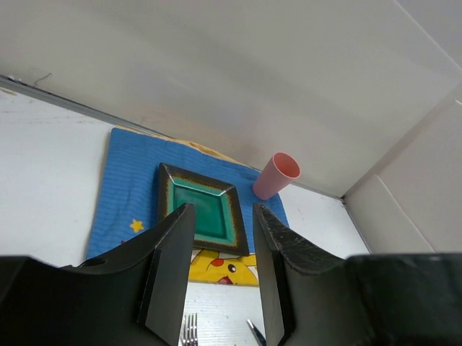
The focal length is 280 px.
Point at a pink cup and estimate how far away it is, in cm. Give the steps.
Location: (281, 171)
Opposite edges: (256, 195), (293, 159)
Size in pixels = sqrt((293 - 256)^2 + (195 - 159)^2) = 52 px
Physical size ≈ 14.1 cm
Depth = focal length * physical size / size in pixels = 280 * 14.1 / 52 = 75.9 cm
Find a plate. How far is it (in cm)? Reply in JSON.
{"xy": [220, 231], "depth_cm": 61.3}
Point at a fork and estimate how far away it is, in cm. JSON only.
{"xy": [190, 324], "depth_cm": 44.9}
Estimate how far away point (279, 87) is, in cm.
73.4
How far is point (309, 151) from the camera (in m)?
0.91
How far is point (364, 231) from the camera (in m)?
1.01
